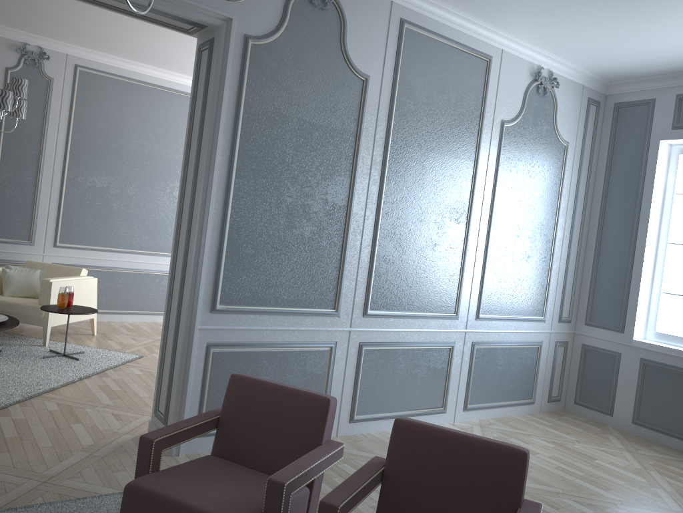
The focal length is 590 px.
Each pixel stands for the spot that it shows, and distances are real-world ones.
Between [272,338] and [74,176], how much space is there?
377cm

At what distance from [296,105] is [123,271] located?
388cm

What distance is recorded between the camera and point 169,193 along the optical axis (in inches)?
259

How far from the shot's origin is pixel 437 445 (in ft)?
6.37

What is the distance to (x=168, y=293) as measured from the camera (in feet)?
10.4

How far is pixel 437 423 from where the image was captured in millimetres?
4115

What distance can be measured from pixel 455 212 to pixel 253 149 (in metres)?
1.57

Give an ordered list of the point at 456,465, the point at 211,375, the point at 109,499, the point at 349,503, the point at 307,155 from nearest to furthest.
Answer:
the point at 349,503
the point at 456,465
the point at 109,499
the point at 211,375
the point at 307,155

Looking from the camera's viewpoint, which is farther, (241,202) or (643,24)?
(643,24)

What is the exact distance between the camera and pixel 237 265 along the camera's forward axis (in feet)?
10.3

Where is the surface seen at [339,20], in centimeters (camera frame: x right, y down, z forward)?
(-1, -128, 337)

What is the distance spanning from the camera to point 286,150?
324cm

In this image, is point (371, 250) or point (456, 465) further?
point (371, 250)

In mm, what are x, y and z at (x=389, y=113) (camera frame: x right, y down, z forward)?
(292, -813, 3623)

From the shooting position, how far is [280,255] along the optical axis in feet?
10.7

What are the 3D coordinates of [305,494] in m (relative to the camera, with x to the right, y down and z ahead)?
(-0.12, 0.86, 2.06)

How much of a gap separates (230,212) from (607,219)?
327cm

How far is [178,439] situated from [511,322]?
9.93 ft

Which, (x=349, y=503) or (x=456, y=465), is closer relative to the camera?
(x=349, y=503)

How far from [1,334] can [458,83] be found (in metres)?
4.28

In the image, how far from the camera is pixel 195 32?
10.1ft

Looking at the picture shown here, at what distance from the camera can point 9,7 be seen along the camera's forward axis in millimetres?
4900

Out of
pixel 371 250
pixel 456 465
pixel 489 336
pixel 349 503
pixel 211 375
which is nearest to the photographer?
pixel 349 503
